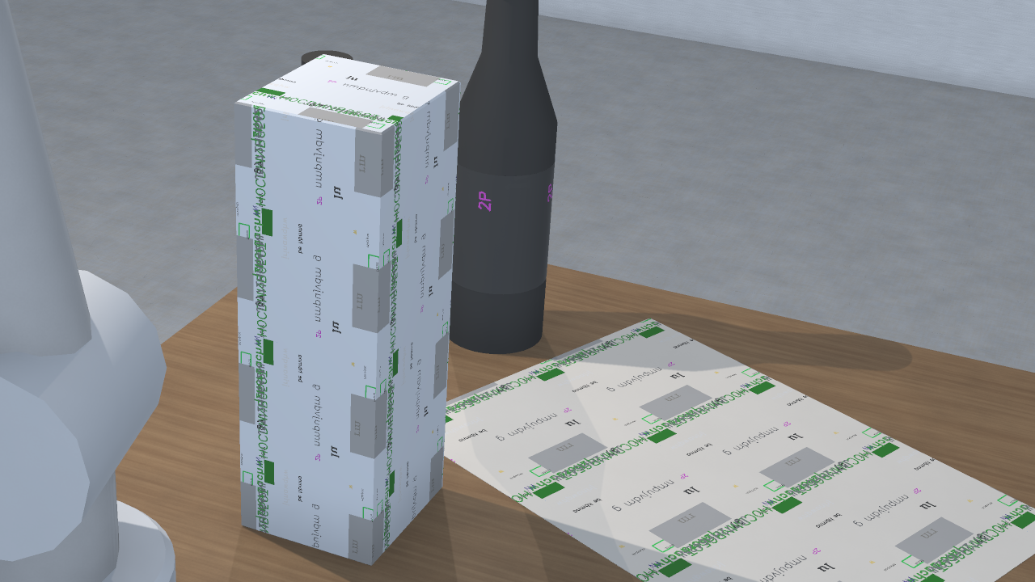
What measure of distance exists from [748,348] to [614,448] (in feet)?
0.50

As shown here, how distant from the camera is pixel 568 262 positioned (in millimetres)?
2569

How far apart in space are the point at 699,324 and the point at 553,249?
1.55 m

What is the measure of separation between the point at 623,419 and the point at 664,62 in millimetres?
2578

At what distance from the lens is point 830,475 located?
90.9 centimetres

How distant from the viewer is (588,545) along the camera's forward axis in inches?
32.96

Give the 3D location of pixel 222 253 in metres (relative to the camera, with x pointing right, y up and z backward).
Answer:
(-0.440, 0.056, -2.527)

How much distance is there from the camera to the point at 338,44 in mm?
3445

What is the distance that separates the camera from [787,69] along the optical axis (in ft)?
11.38

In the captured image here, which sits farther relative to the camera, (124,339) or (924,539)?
(924,539)

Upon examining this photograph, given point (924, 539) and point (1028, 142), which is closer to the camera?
point (924, 539)

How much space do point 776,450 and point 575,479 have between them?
119 millimetres

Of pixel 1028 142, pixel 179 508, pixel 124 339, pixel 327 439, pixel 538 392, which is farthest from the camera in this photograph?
pixel 1028 142

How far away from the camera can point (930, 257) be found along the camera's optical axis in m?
2.66

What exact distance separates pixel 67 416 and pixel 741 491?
1.242 feet

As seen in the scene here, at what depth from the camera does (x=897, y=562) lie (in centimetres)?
83.9

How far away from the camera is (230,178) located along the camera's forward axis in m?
2.79

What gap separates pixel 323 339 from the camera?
0.77 metres

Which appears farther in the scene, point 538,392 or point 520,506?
point 538,392

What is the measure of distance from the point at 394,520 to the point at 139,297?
5.348 feet

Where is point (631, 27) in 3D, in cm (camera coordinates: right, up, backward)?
(24.6, 56.7, -364.1)

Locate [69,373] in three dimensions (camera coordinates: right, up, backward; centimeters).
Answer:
(-17.8, -3.3, -67.1)

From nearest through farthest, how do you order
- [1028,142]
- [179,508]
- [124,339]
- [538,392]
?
[124,339]
[179,508]
[538,392]
[1028,142]
